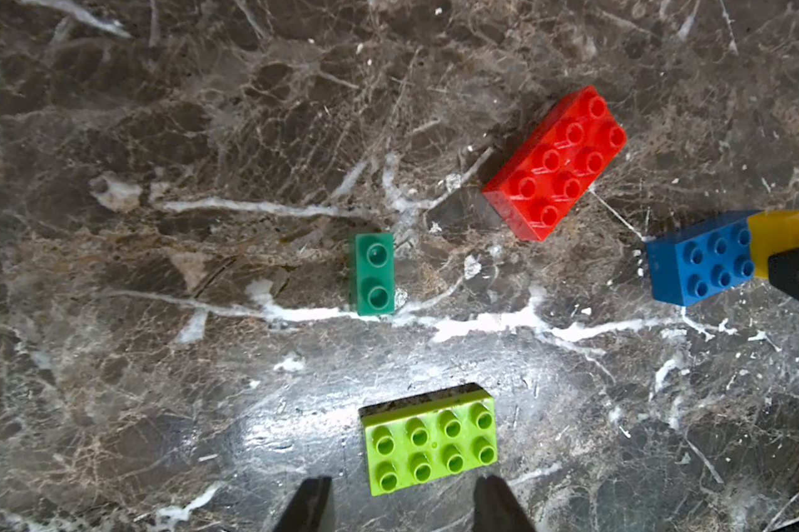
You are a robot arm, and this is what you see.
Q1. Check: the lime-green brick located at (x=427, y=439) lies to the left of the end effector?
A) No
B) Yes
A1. A) No

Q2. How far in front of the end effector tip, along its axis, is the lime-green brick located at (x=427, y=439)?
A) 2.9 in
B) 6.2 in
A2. A) 2.9 in

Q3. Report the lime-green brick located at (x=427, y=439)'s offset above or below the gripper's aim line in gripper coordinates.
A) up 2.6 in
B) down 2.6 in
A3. B) down 2.6 in

